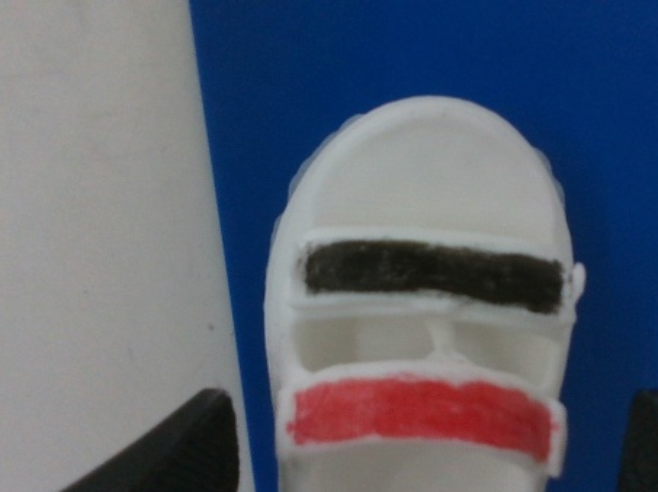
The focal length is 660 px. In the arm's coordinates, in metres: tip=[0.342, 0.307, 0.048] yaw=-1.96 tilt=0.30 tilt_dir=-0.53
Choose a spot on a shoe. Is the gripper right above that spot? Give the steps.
Shoe: pixel (435, 441)
Going straight down, the gripper lands at: (434, 435)
Error right in the picture ~ -0.002 m
Error up in the picture ~ 0.005 m
Picture right, in the arm's axes = (cos(yaw), sin(yaw)) = (cos(-1.96), sin(-1.96)) = (-0.379, -0.925)
Picture up, in the arm's axes = (-sin(yaw), cos(yaw)) = (0.925, -0.379)
Move = error right * picture right + error up * picture up = -0.002 * (-0.379, -0.925) + 0.005 * (0.925, -0.379) = (0.005, 0.000) m
New position = tip + move = (0.342, 0.307) + (0.005, 0.000) = (0.347, 0.307) m
Length of the move = sqrt(0.005**2 + 0.000**2) = 0.005 m
Lined up (within 0.02 m)? 0.005 < 0.02, so yes
